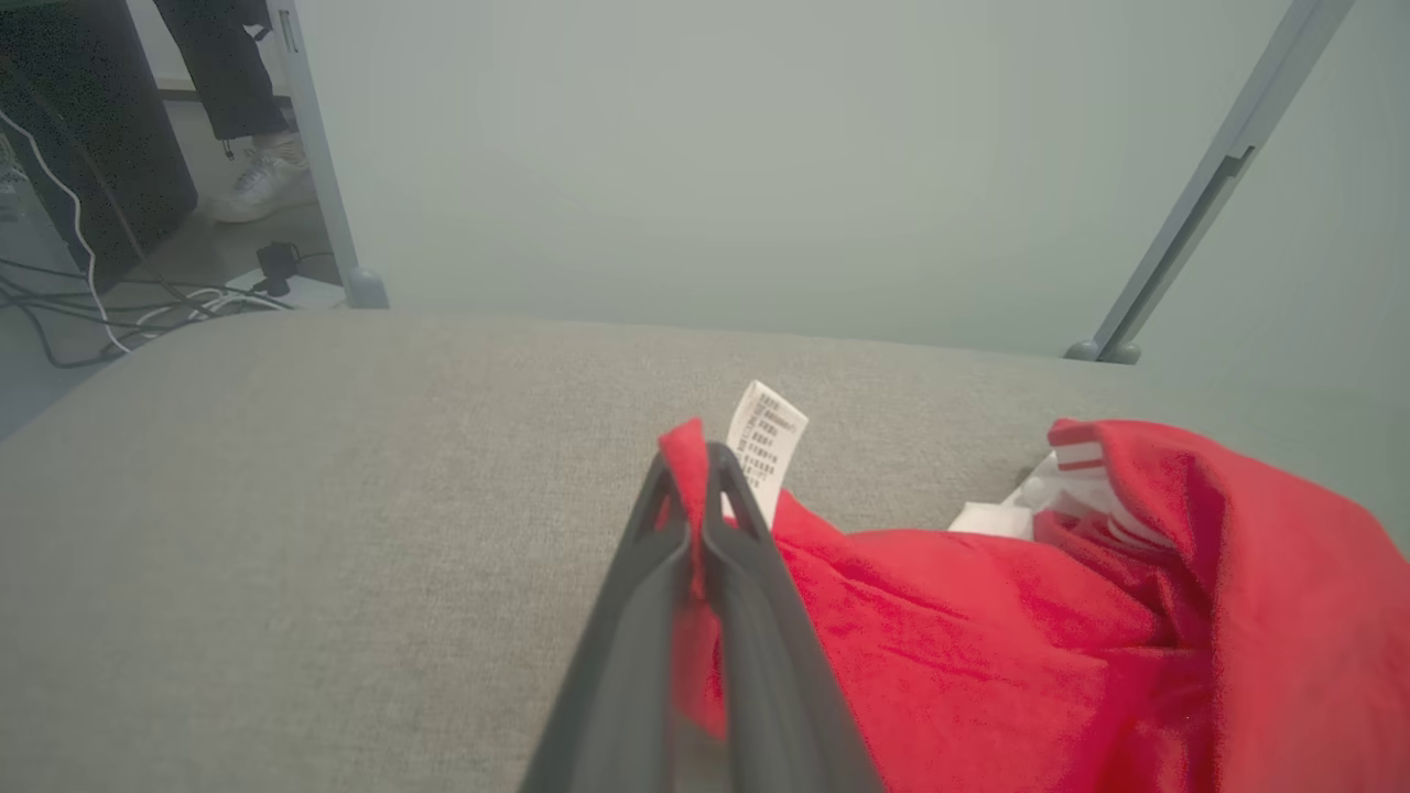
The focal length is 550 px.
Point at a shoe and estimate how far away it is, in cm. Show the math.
Location: (271, 188)
Edge pixels: (247, 151), (266, 216)
Apparent span = √((266 - 247)² + (216 - 151)²) = 68 px
True span ≈ 15.3 cm
Depth = focal length · true span / apparent span = 550 · 15.3 / 68 = 123.8 cm
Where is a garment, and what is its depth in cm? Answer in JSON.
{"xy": [1158, 651], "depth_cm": 16.6}
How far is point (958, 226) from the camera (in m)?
0.635
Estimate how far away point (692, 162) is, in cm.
58.2
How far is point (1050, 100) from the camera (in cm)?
55.3
